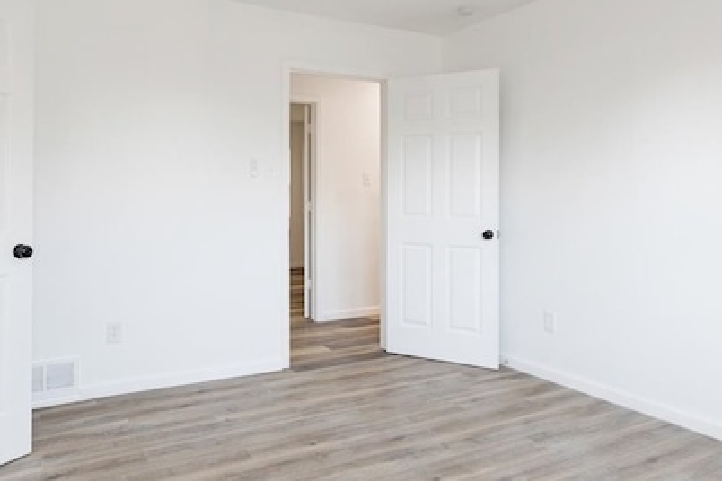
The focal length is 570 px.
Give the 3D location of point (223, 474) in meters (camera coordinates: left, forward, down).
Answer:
(0.60, 2.50, 1.00)

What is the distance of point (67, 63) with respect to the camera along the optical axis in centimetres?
307

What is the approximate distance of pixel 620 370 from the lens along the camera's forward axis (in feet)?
11.2

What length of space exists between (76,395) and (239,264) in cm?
121

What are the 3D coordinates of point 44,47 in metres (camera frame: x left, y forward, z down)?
(1.78, 3.00, -1.08)

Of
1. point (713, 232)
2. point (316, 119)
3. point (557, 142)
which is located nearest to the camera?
point (713, 232)

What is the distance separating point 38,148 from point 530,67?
3.13 m

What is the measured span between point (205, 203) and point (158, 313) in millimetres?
735

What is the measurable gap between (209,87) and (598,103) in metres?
2.41

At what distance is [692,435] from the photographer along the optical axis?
119 inches

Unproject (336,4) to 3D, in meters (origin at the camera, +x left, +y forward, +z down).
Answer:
(0.17, 3.67, -1.59)

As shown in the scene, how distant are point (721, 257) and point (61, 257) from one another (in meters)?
3.47

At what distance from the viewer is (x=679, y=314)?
311 centimetres

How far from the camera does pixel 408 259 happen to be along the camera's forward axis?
430 cm

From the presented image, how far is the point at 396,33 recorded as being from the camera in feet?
14.0

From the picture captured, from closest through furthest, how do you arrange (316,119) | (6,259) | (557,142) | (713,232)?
(6,259), (713,232), (557,142), (316,119)

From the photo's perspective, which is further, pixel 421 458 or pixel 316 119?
pixel 316 119

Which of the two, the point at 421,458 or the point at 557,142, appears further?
the point at 557,142

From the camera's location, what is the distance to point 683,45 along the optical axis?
9.75 ft

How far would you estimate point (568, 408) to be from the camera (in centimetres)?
336

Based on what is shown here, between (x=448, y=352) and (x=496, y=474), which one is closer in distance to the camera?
(x=496, y=474)

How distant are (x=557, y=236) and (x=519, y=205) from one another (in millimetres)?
371

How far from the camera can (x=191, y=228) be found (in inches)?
140
